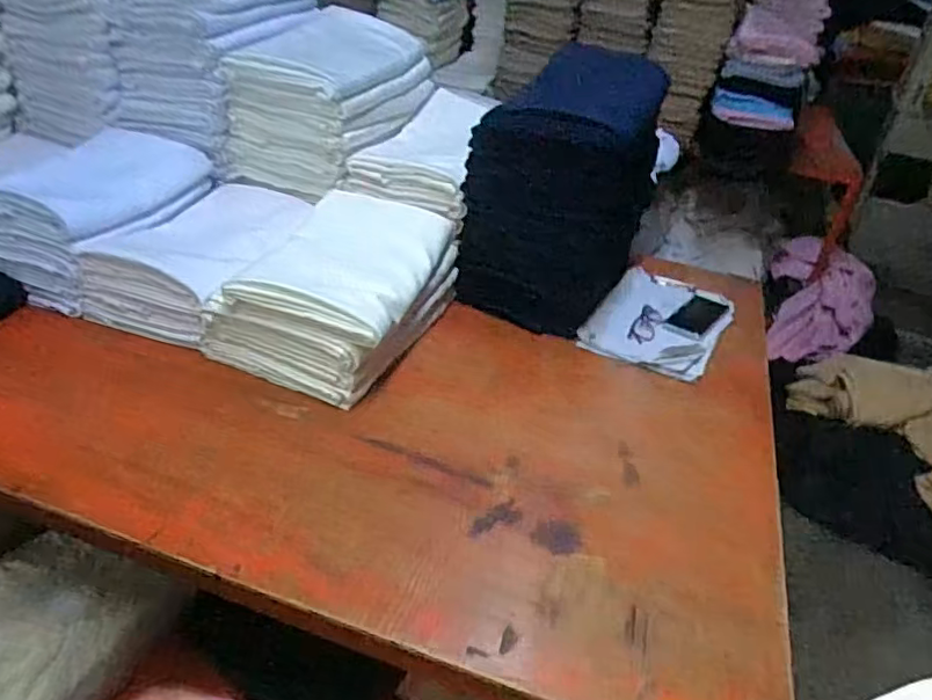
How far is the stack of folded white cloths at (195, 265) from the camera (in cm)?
122.0
